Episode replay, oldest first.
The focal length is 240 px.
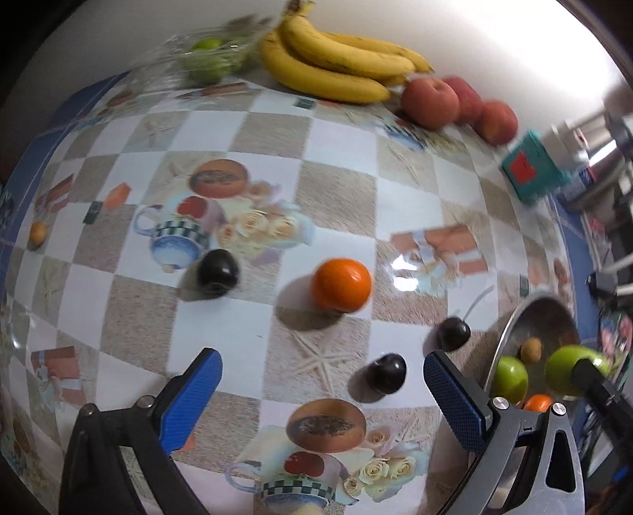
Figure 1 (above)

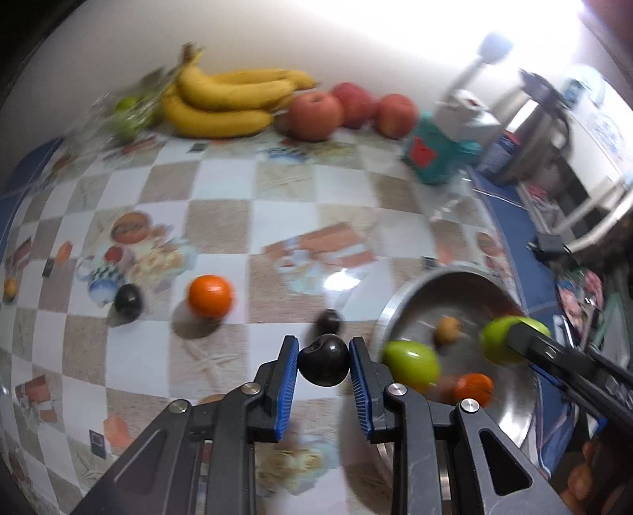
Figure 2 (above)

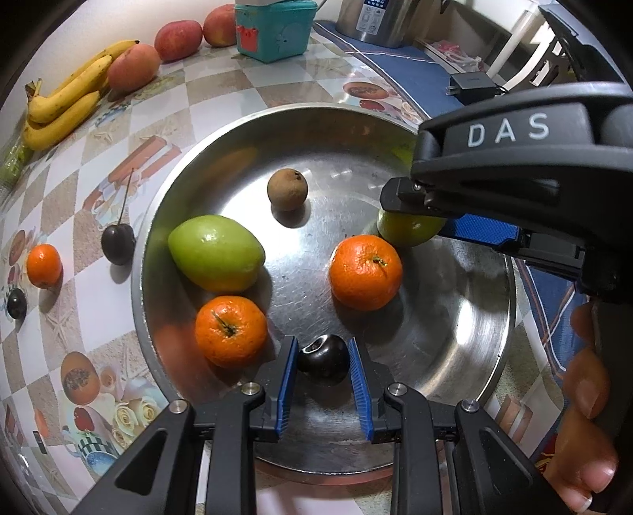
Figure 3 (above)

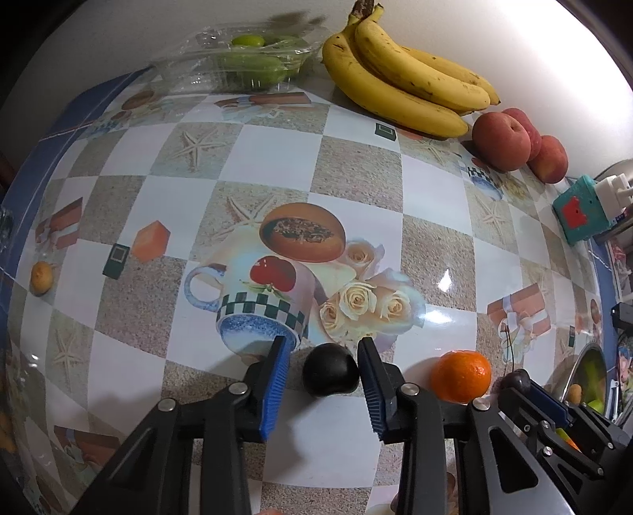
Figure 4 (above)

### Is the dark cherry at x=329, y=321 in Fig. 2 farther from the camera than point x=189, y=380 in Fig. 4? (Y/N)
Y

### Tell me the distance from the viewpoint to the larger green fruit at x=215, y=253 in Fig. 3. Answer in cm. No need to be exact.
11 cm

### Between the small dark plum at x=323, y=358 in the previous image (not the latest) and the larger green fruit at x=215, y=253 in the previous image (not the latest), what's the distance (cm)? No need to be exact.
7 cm

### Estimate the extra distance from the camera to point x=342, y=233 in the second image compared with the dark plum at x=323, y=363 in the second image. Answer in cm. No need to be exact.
13 cm

